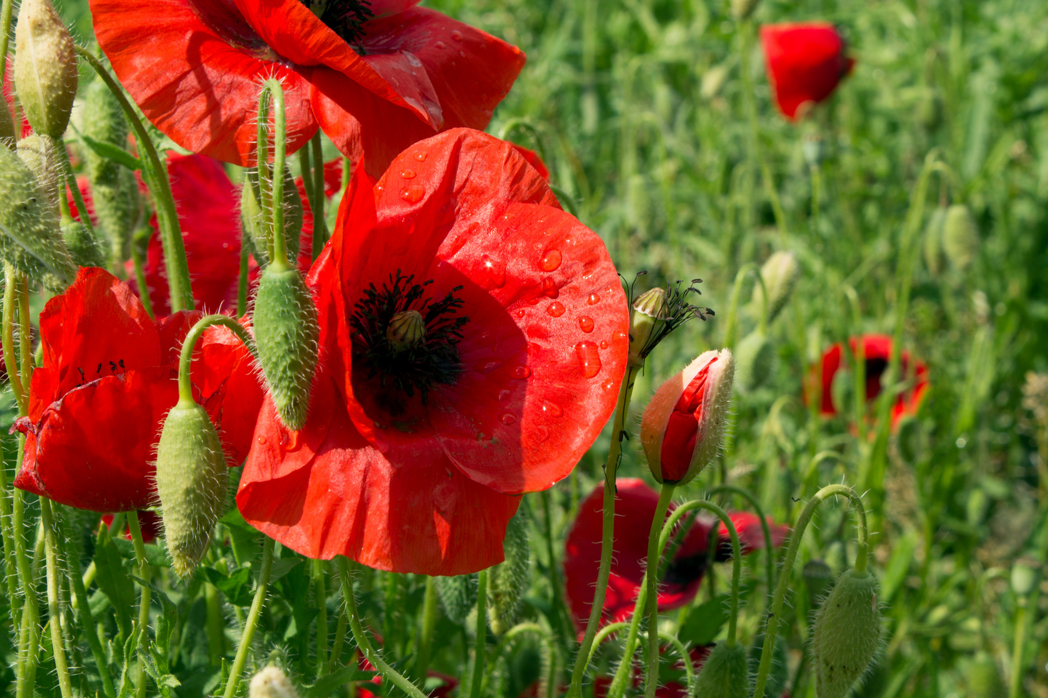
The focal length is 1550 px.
<question>How long would the green seed pod located at column 190, row 483 be if I held it up to a ruler?</question>
<answer>I'd guess 22 millimeters.</answer>
<question>Could you tell me the width of the green seed pod located at column 190, row 483?</question>
<answer>Roughly 9 millimeters.</answer>
<question>As seen in the photo, which lies farther from the camera: the green seed pod located at column 190, row 483 or the red flower in grass located at column 451, row 371?</question>
<answer>The red flower in grass is more distant.</answer>
